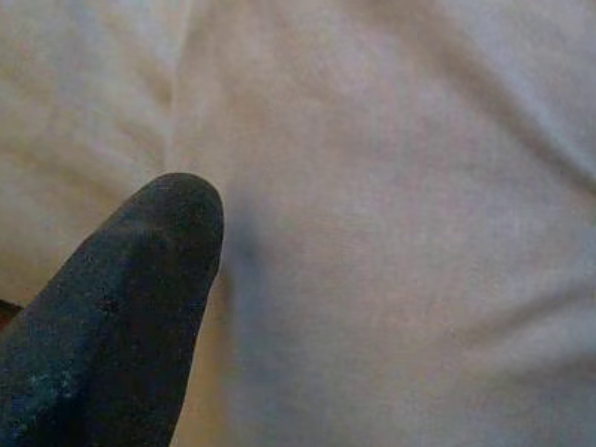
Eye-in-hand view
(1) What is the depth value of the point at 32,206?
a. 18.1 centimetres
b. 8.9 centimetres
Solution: a. 18.1 centimetres
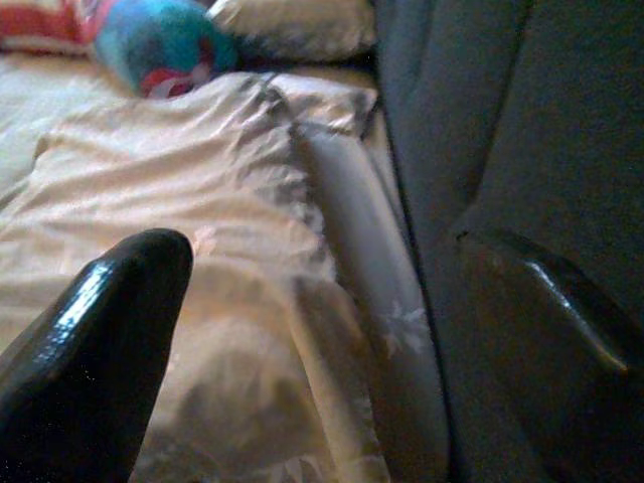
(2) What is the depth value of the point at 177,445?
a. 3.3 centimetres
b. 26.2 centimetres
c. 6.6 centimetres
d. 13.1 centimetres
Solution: b. 26.2 centimetres
